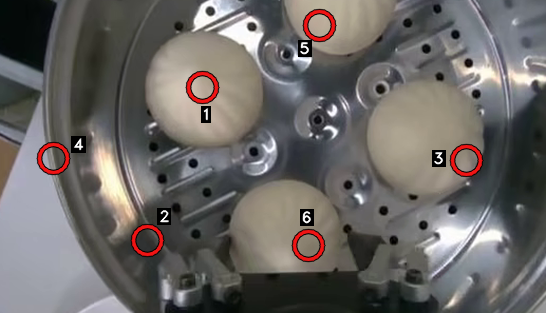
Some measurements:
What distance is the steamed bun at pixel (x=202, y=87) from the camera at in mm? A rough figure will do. Looks like 211 mm.
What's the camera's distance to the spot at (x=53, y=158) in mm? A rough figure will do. I'd estimate 177 mm.
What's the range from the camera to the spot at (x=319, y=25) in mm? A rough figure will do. 221 mm from the camera.
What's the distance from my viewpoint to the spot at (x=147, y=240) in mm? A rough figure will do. Roughly 240 mm.
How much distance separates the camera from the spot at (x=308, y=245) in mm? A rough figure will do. About 228 mm.
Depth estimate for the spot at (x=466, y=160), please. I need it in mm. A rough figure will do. I'd say 204 mm.
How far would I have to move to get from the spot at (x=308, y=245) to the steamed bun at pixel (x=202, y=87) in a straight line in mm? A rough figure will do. Roughly 121 mm in a straight line.
